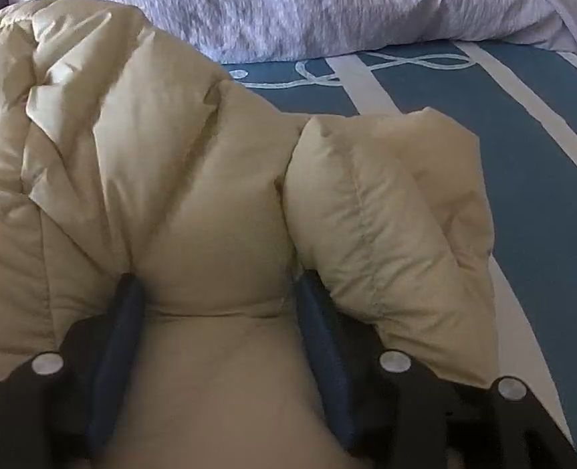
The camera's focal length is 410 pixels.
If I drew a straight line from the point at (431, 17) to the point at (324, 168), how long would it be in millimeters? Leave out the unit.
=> 257
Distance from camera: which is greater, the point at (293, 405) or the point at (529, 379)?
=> point at (529, 379)
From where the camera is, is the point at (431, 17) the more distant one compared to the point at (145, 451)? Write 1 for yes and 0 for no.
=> 1
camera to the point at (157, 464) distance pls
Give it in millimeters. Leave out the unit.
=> 78
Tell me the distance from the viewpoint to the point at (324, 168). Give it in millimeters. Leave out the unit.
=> 98
